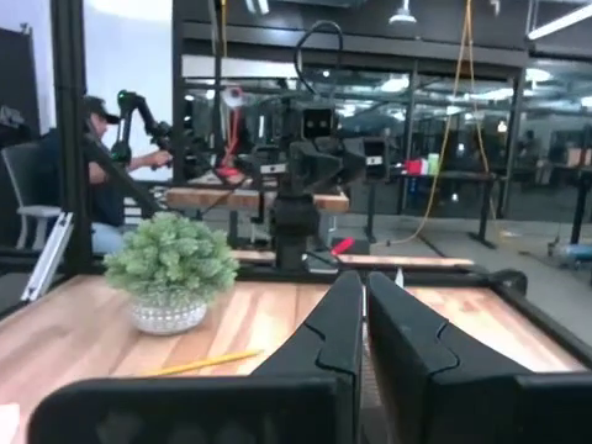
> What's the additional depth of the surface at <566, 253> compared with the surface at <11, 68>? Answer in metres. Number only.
0.73
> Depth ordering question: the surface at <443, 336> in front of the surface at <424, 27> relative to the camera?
yes
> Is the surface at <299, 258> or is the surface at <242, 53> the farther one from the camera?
surface at <242, 53>
